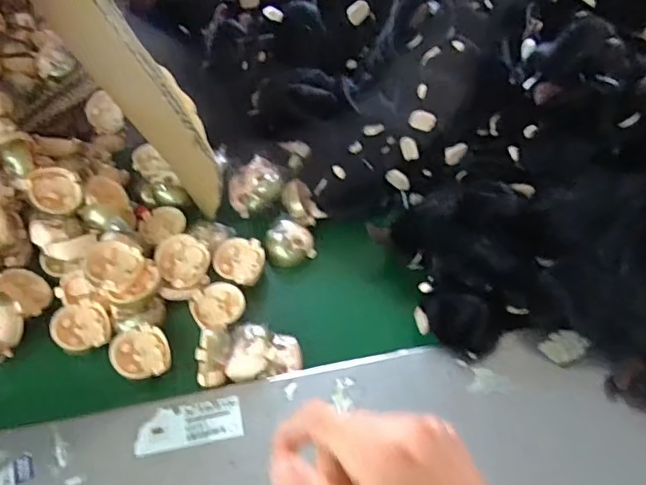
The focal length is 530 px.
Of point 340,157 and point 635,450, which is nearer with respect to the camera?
point 635,450

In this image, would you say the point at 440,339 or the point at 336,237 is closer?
the point at 440,339

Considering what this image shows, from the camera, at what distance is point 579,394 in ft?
1.400

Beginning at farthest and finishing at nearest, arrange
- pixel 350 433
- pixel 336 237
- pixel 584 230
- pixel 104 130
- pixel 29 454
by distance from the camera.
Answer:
pixel 104 130, pixel 336 237, pixel 584 230, pixel 29 454, pixel 350 433

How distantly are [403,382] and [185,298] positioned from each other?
0.208 m

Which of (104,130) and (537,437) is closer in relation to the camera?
(537,437)

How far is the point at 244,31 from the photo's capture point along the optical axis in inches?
23.92

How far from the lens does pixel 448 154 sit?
1.812 ft

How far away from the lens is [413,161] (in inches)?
22.95

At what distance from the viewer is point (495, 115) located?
539mm

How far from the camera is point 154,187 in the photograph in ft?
1.858

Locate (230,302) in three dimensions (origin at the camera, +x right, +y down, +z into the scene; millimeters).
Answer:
(-84, 54, 480)

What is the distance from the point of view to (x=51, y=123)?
589 mm

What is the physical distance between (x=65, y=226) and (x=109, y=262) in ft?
0.228

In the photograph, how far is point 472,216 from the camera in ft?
1.556

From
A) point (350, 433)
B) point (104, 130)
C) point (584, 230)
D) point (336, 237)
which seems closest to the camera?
point (350, 433)

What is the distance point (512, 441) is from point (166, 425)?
0.258 meters

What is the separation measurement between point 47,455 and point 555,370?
39.2 cm

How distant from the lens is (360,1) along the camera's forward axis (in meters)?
0.598

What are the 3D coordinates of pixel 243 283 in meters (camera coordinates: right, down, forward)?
(-0.075, 0.039, 0.497)

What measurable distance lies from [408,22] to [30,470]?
1.716 ft

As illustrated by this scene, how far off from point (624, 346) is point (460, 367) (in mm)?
124

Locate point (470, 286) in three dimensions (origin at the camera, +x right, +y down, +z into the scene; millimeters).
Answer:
(123, 36, 451)
